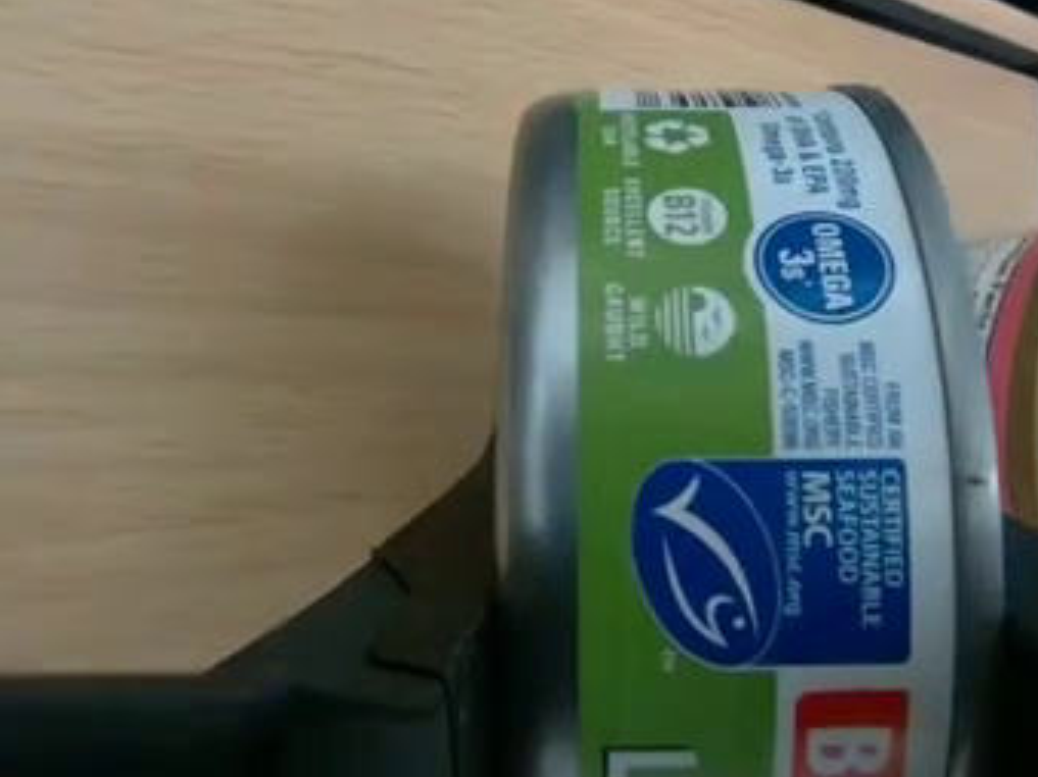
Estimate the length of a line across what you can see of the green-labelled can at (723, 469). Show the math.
True size ≈ 3.4 cm
Endpoints: (494, 469), (993, 469)
Size in the image = 993 - 494 = 499 px
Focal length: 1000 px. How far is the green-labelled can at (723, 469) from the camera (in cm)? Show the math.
Depth = focal length * true size / size in the image = 1000 * 3.4 / 499 = 6.8 cm
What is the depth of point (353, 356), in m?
0.13
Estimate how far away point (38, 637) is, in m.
0.10
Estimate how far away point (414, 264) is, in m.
0.13
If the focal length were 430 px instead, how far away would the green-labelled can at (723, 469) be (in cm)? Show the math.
Depth = focal length * true size / size in the image = 430 * 3.4 / 499 = 2.9 cm
